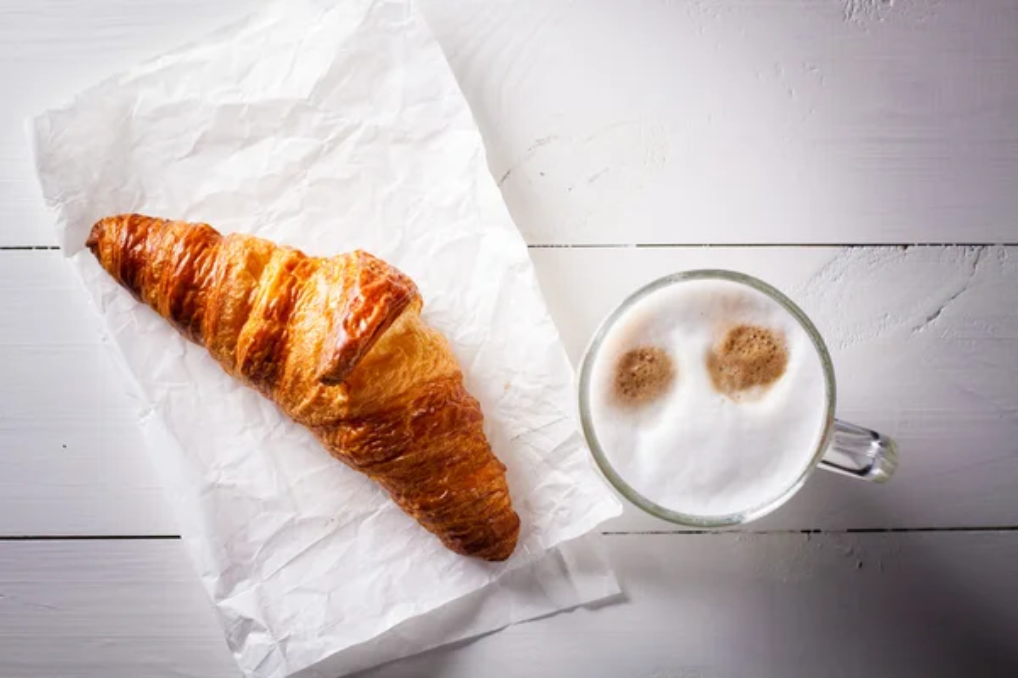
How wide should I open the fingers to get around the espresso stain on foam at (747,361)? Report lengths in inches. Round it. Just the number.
1
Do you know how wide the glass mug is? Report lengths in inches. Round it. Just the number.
3
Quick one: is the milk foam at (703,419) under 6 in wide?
yes
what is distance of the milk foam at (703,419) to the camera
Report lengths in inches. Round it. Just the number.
18
